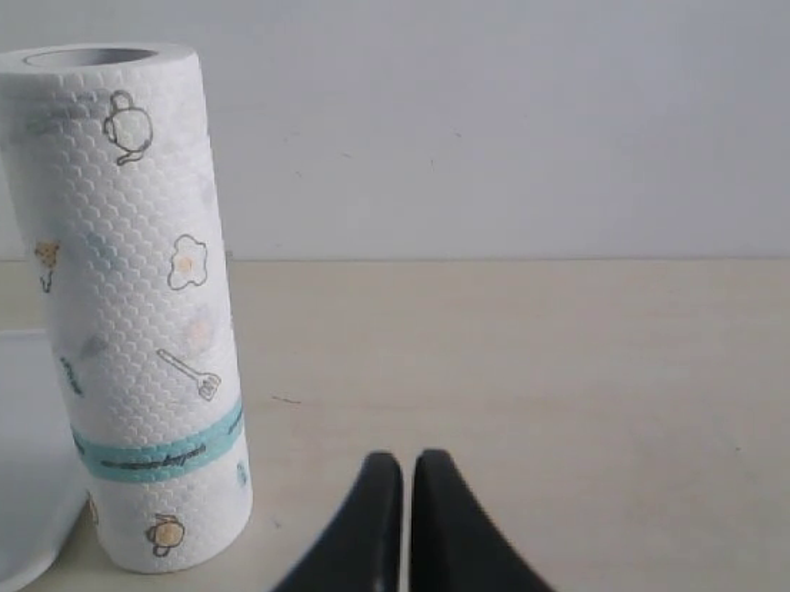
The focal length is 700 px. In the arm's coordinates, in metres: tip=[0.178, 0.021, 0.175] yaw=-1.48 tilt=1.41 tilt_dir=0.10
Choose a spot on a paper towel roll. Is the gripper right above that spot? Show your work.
Paper towel roll: pixel (99, 125)
Where the gripper would land: below the image
Offset right in the image ≈ -0.114 m
Offset up in the image ≈ 0.177 m
Image right, in the arm's axes = (cos(yaw), sin(yaw)) = (cos(-1.48), sin(-1.48)) = (0.091, -0.996)
Image up, in the arm's axes = (-sin(yaw), cos(yaw)) = (0.996, 0.091)
Move = offset right × image right + offset up × image up = -0.114 × (0.091, -0.996) + 0.177 × (0.996, 0.091) = (0.166, 0.130) m
Target = tip + move = (0.178, 0.021) + (0.166, 0.130) = (0.344, 0.151) m
Distance to move = √(0.166² + 0.130²) = 0.211 m
Lined up (within 0.02 m)? 0.211 ≥ 0.02, so no
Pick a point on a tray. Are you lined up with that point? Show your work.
Tray: pixel (20, 471)
Where the gripper would land: below the image
Offset right in the image ≈ -0.248 m
Offset up in the image ≈ 0.242 m
Image right, in the arm's axes = (cos(yaw), sin(yaw)) = (cos(-1.48), sin(-1.48)) = (0.091, -0.996)
Image up, in the arm's axes = (-sin(yaw), cos(yaw)) = (0.996, 0.091)
Move = offset right × image right + offset up × image up = -0.248 × (0.091, -0.996) + 0.242 × (0.996, 0.091) = (0.218, 0.269) m
Target = tip + move = (0.178, 0.021) + (0.218, 0.269) = (0.396, 0.290) m
Distance to move = √(0.218² + 0.269²) = 0.346 m
Lined up (within 0.02 m)? 0.346 ≥ 0.02, so no
